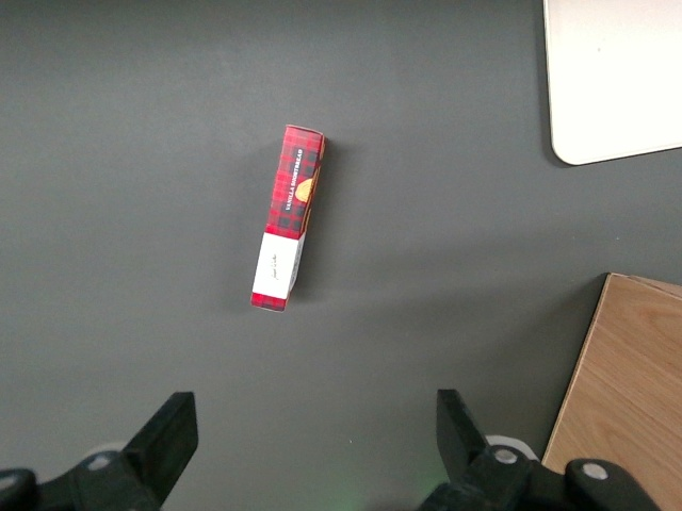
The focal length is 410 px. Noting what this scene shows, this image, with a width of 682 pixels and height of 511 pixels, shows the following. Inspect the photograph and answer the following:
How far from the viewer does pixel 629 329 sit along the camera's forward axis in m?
0.506

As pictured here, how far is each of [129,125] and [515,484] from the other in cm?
59.7

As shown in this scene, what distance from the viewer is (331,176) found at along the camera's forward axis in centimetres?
55.3

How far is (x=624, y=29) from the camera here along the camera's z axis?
1.652 feet

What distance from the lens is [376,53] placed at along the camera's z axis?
0.516 m

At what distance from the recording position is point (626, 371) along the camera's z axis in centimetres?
49.7

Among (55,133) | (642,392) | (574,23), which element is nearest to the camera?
(642,392)

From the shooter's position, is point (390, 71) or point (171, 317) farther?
point (171, 317)

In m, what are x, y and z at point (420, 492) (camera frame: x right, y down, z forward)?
(0.124, 0.377, 0.669)

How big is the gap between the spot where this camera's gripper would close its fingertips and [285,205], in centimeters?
33.2

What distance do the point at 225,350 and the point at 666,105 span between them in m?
0.680

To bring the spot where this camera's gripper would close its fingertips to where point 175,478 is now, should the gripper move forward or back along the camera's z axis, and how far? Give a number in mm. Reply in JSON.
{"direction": "back", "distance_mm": 34}

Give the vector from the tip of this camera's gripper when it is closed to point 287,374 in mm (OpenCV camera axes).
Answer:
(-74, 118, 458)

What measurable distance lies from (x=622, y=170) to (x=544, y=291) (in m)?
0.189

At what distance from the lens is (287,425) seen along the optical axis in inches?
25.31

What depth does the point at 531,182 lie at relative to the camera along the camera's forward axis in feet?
1.807

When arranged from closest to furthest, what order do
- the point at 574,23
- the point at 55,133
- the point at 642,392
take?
1. the point at 642,392
2. the point at 574,23
3. the point at 55,133

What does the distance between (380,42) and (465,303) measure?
36.7 cm

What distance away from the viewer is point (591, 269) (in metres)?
0.577

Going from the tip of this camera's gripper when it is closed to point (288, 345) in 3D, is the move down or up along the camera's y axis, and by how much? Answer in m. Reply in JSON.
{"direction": "down", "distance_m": 0.072}

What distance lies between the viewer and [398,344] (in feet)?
1.994

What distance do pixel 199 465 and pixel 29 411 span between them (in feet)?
0.910

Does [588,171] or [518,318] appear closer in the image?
[588,171]

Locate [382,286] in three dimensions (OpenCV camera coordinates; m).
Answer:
(0.054, 0.037, 0.588)

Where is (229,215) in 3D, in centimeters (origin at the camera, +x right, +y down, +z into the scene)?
(-15.7, -6.3, 56.7)

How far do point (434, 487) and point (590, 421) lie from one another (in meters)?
0.268

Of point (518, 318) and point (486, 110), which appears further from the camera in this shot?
point (518, 318)
